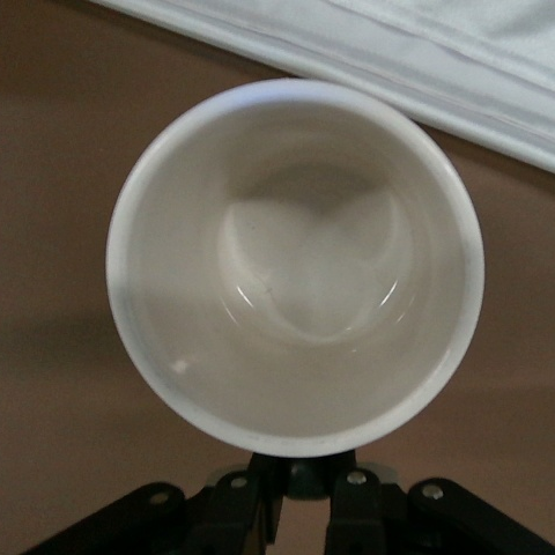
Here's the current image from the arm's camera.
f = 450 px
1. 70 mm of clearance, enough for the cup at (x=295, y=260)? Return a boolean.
False
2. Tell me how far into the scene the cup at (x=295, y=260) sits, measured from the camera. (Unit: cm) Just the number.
18.6
